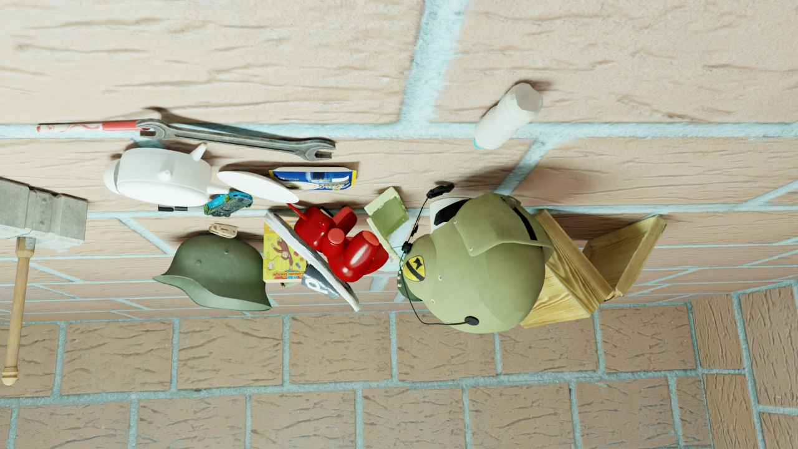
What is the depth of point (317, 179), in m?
0.912
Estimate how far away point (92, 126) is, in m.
0.720
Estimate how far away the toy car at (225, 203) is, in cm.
102.4
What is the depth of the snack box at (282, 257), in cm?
122.5
